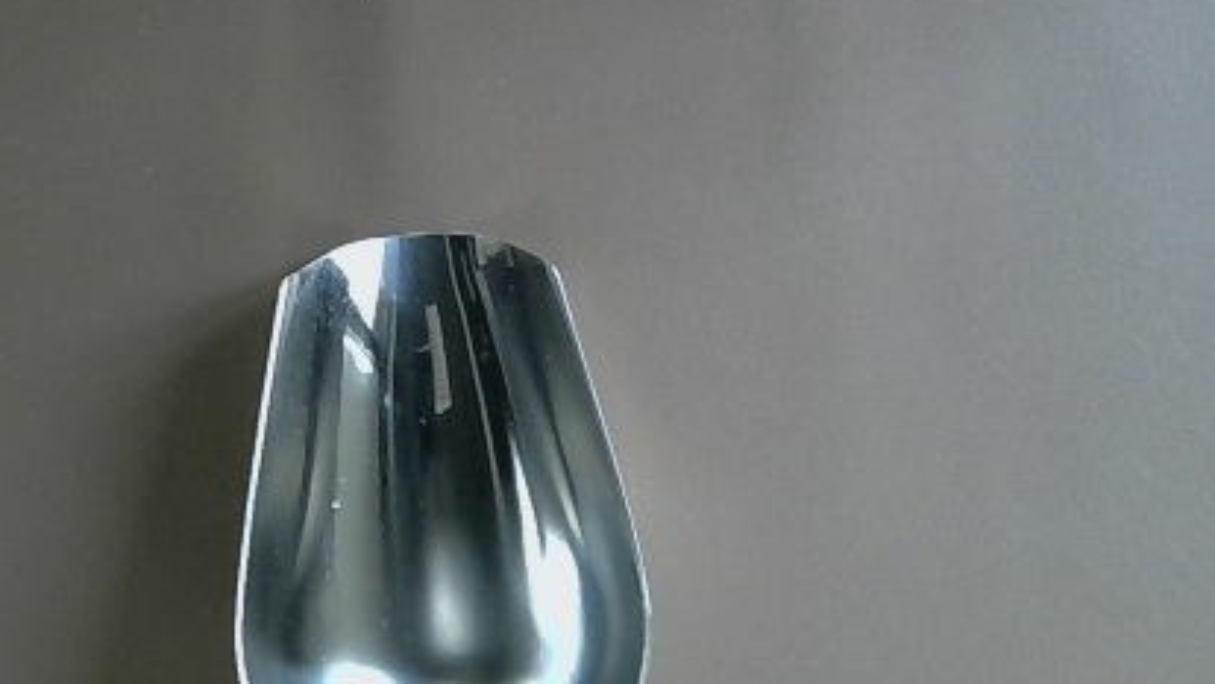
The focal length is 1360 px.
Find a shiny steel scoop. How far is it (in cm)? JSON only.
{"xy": [444, 565], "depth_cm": 32.3}
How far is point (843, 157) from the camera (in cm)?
35.8
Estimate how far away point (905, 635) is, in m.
0.359
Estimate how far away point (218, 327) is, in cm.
35.8
